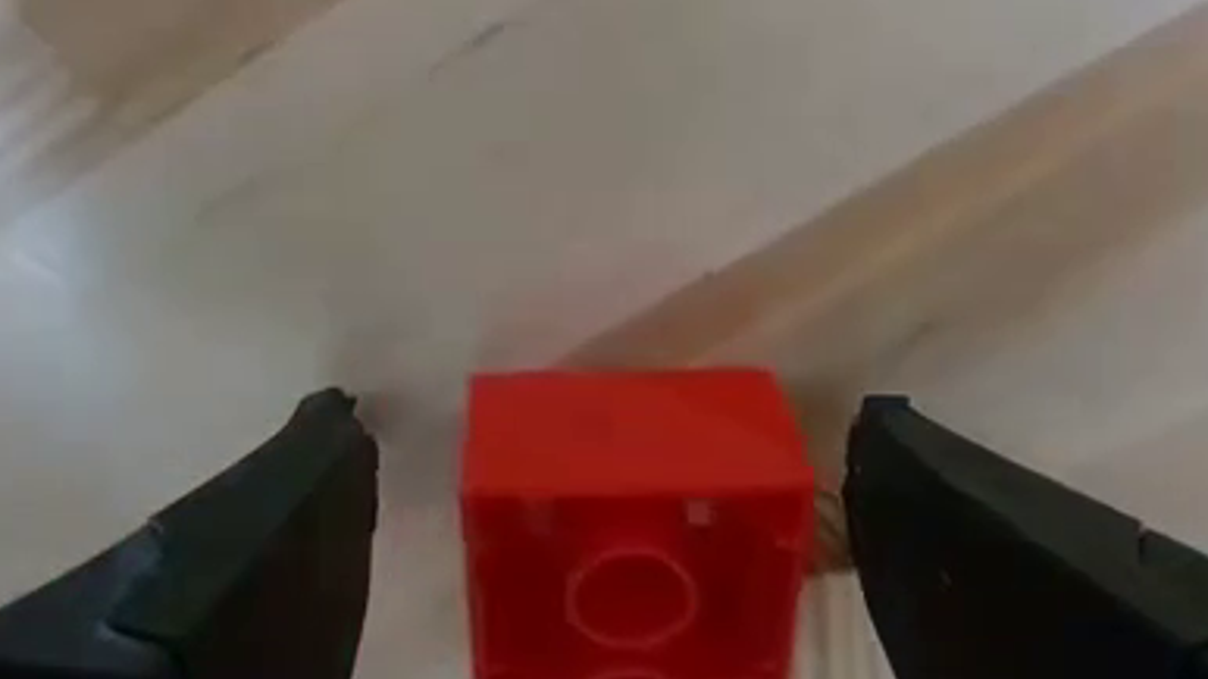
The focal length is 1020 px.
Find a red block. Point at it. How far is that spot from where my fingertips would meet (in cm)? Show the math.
Where the fingertips would meet: pixel (616, 440), depth ≈ 11.0 cm
Red block: pixel (630, 583), depth ≈ 9.3 cm
Ahead = object depth − fingertip depth = 9.3 − 11.0 = -1.7 cm
Right of the fingertips ≈ 0.0 cm
Down from the fingertips ≈ 1.0 cm
Straight-line distance = √(ahead² + right² + down²) = √((-1.7)² + 0.0² + 1.0²) = 2.0 cm
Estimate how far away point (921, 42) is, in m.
0.10
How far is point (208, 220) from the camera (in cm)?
10.5
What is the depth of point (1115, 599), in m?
0.06
